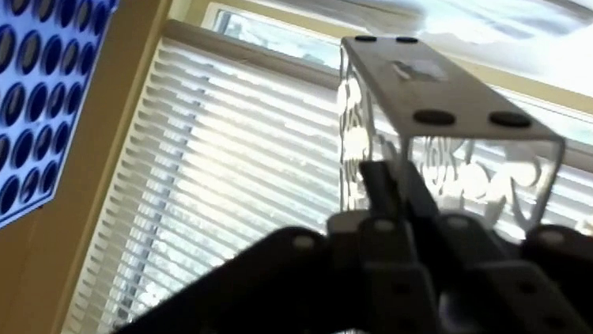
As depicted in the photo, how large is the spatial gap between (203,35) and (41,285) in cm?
49.2

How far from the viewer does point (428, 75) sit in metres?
0.19

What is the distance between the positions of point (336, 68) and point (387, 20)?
1.077ft

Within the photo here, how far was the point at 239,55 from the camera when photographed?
2.703ft

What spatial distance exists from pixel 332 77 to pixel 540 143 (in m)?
0.64

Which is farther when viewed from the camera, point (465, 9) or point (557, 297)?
point (465, 9)

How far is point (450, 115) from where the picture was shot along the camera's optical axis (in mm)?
156

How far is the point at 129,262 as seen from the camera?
952mm

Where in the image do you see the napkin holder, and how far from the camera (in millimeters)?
(450, 82), 181 millimeters

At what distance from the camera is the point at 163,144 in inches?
35.67

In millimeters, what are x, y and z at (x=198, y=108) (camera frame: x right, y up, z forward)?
(-150, 89, 874)

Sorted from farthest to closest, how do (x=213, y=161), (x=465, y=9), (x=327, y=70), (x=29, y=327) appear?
(x=29, y=327) → (x=213, y=161) → (x=327, y=70) → (x=465, y=9)

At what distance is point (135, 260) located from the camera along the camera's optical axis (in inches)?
37.38

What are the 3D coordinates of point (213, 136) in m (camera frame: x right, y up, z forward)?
(-0.126, 0.046, 0.870)

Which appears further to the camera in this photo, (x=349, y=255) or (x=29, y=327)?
(x=29, y=327)

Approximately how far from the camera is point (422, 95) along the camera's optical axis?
0.17m

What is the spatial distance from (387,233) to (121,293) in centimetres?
91.5

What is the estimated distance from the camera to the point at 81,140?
0.91 metres
